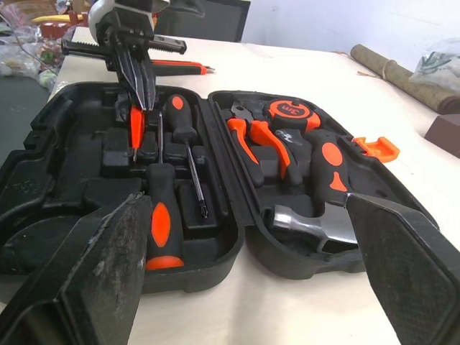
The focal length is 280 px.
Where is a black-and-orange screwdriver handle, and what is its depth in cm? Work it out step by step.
Pixel: (329, 169)
Edge pixels: (310, 170), (347, 165)
Size in the image = √((347 - 310)² + (170 - 165)²) = 37 px
Real size ≈ 3.1 cm
Depth = focal length · real size / size in the image = 280 · 3.1 / 37 = 23.5 cm
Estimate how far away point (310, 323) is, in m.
0.15
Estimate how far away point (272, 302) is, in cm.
15.6
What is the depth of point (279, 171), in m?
0.24
